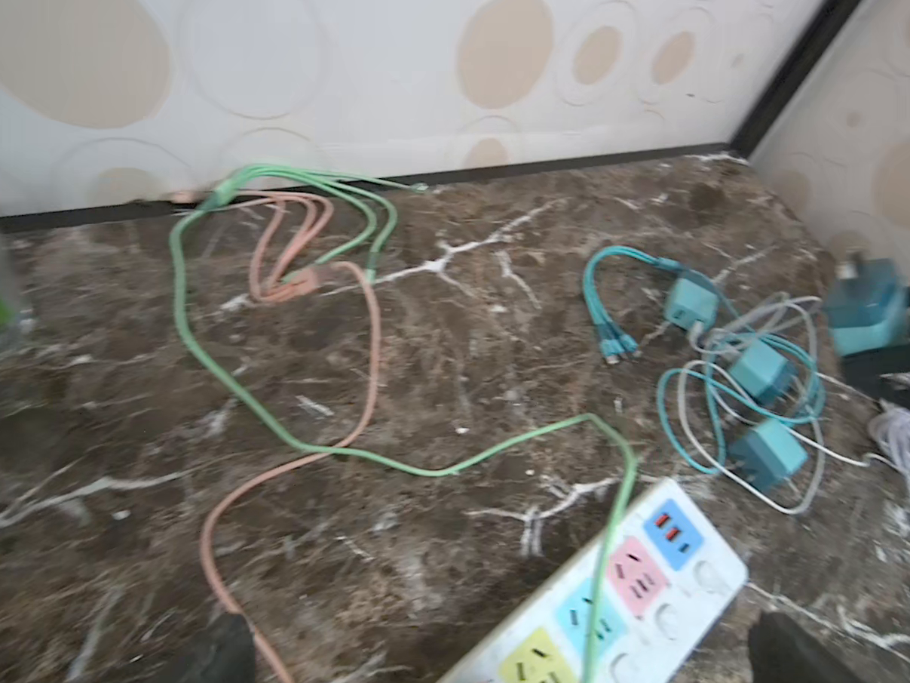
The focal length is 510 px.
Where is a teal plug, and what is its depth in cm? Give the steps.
Position in the image: (767, 453)
Opposite edges: (743, 473), (793, 434)
Apparent span = √((793 - 743)² + (473 - 434)²) = 63 px
True span ≈ 5.3 cm
Distance from the camera = focal length × true span / apparent span = 510 × 5.3 / 63 = 42.9 cm
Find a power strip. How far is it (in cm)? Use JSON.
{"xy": [676, 573], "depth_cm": 32.2}
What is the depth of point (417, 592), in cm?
30.5
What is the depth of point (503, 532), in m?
0.34
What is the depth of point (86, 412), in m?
0.31
